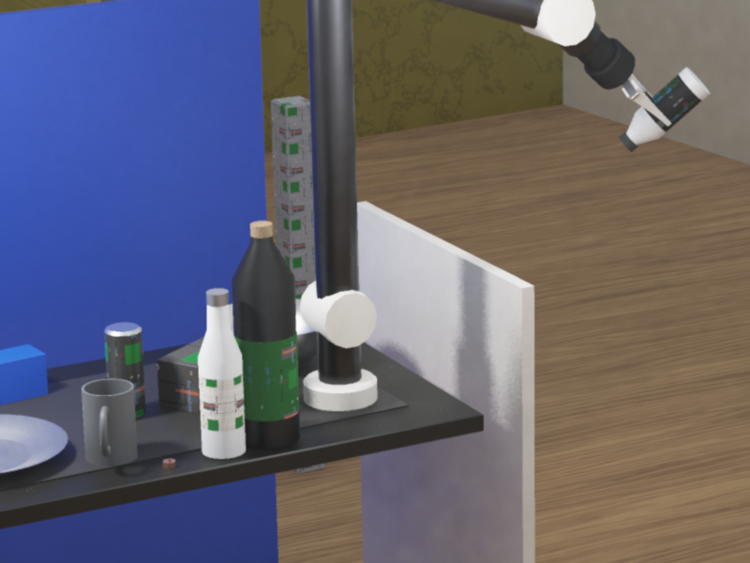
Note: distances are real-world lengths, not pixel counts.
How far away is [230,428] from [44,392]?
399mm

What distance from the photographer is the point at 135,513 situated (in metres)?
4.276

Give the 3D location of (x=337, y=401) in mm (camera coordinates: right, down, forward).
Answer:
(-53, 172, 3627)

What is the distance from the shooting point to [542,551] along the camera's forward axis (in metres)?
4.819

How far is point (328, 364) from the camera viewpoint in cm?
363.9

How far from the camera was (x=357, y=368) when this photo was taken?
3651mm

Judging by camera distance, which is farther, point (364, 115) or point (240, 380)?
point (364, 115)

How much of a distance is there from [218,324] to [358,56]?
4.551m

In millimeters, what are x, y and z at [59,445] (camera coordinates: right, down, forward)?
(-435, 226, 3479)

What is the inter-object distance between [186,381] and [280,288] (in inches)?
10.88

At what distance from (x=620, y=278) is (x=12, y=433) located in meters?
3.159

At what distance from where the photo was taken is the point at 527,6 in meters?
3.576

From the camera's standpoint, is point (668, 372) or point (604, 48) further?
point (668, 372)

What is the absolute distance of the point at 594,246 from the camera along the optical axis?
6.774 m

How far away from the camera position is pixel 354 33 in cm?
788.4

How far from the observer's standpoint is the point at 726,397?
561.9 centimetres

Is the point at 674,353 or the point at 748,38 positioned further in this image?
the point at 748,38
